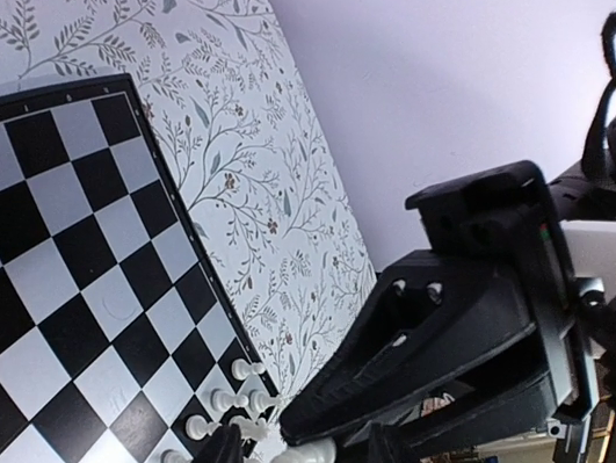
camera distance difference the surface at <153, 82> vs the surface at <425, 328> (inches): 7.0
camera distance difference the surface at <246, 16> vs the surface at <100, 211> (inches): 10.2
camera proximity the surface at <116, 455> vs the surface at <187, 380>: surface at <116, 455>
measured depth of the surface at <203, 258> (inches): 10.8
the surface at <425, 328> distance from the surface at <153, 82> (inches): 10.9
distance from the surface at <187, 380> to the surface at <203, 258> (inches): 3.4
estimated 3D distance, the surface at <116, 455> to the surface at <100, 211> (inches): 5.2
